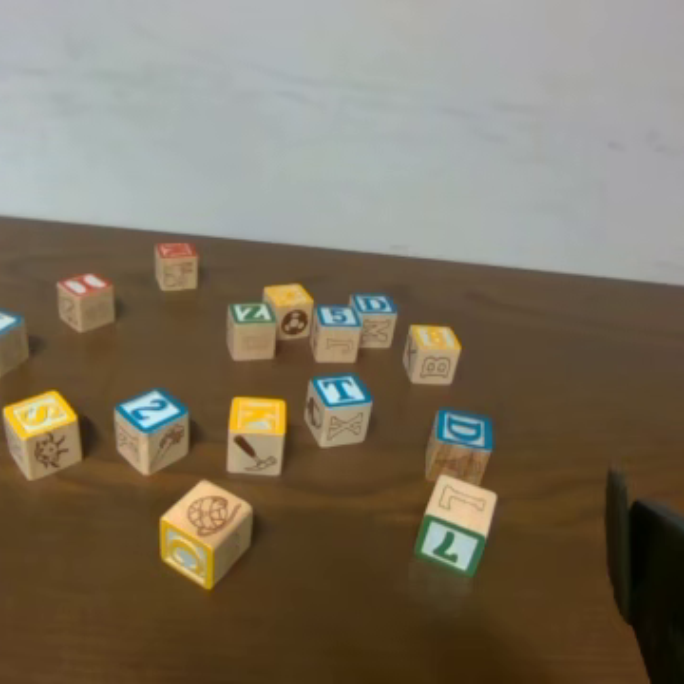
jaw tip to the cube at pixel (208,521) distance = 18.6 centimeters
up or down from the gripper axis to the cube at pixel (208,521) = down
